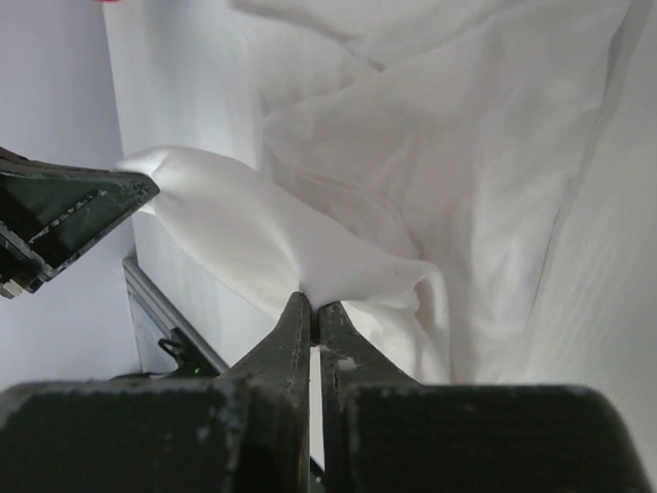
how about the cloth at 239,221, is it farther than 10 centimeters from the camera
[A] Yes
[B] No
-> A
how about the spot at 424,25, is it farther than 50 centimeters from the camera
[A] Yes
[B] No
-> B
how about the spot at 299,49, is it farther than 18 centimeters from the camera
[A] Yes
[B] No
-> A
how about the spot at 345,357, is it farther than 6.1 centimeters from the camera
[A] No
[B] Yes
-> B
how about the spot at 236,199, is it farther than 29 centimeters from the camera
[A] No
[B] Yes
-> A
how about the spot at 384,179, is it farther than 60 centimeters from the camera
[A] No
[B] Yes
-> A
